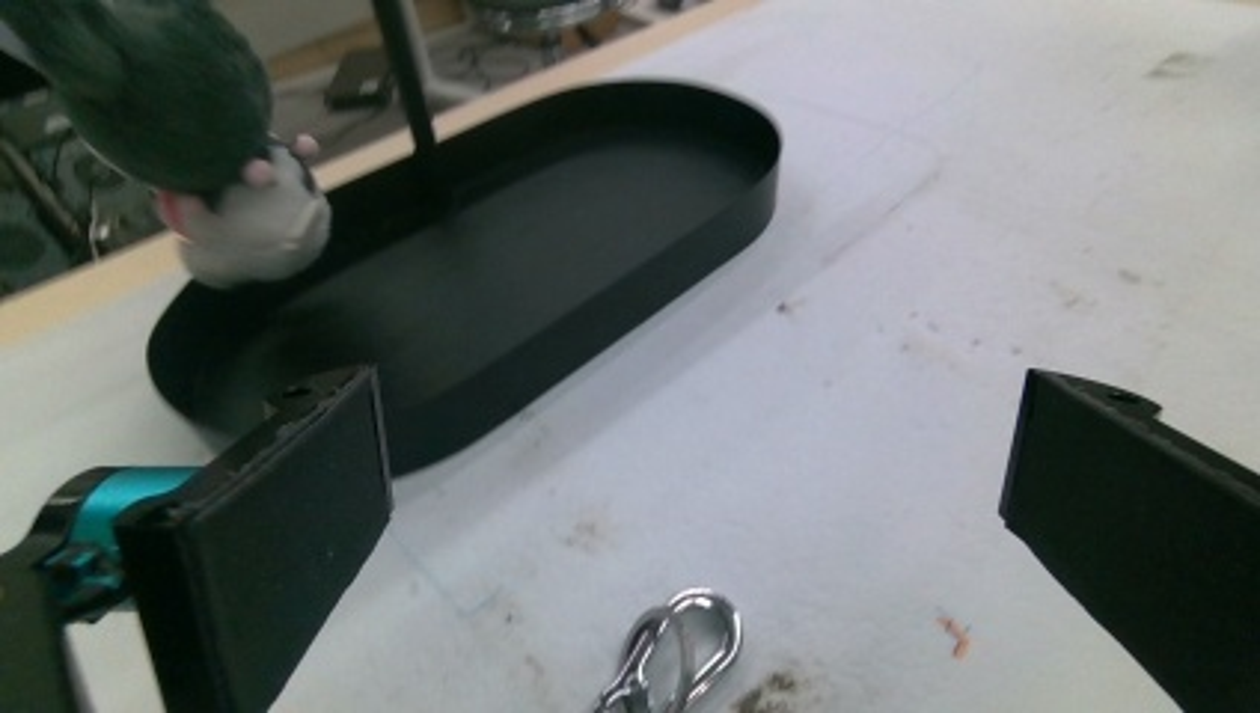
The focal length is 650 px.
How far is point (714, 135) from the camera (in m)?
0.369
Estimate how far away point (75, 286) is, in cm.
35.6
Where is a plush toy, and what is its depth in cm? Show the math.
Location: (150, 66)
Opposite edges: (114, 162), (255, 57)
Size in pixels = √((255 − 114)² + (162 − 57)²) = 176 px
Real size ≈ 5.8 cm
Distance from the camera = focal length × real size ÷ size in pixels = 650 × 5.8 ÷ 176 = 21.4 cm
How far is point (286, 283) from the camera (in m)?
0.295
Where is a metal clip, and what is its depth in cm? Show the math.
Location: (667, 622)
Opposite edges: (627, 638), (715, 682)
Size in pixels = √((715 − 627)² + (682 − 638)²) = 98 px
Real size ≈ 2.6 cm
Distance from the camera = focal length × real size ÷ size in pixels = 650 × 2.6 ÷ 98 = 17.2 cm
